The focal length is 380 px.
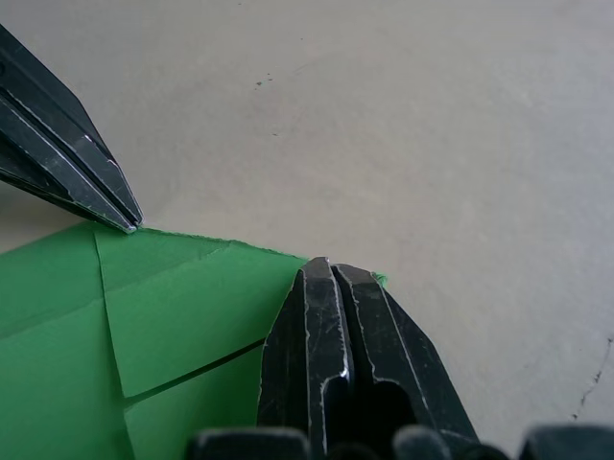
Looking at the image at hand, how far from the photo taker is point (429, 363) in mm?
62

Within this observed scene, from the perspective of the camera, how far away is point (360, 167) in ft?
0.428

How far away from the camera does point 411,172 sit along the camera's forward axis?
128 millimetres

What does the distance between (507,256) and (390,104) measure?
2.92 inches

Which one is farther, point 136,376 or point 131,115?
point 131,115

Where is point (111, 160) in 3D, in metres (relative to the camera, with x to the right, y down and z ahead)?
(-0.060, -0.020, 0.114)

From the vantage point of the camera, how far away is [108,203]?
4.41 inches

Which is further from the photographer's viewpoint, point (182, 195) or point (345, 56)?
point (345, 56)

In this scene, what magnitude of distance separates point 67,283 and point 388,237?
0.097 meters

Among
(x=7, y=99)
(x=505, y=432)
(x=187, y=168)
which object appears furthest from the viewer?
(x=187, y=168)

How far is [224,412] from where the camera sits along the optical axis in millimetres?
86

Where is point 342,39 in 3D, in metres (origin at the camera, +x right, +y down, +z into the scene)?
(0.017, -0.088, 0.174)

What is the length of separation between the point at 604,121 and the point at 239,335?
0.149 m

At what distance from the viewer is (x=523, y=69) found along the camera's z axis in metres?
0.154

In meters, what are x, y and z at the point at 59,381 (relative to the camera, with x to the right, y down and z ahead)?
(-0.063, 0.040, 0.094)

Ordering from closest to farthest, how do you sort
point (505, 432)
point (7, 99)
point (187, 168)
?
1. point (505, 432)
2. point (7, 99)
3. point (187, 168)

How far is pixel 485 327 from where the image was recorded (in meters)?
0.097

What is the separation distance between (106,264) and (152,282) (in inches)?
0.72

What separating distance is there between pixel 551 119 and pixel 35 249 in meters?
0.188

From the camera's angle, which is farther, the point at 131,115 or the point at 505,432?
the point at 131,115

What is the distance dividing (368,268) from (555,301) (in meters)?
0.051

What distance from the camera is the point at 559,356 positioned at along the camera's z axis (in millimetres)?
92

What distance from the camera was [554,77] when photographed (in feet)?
0.492
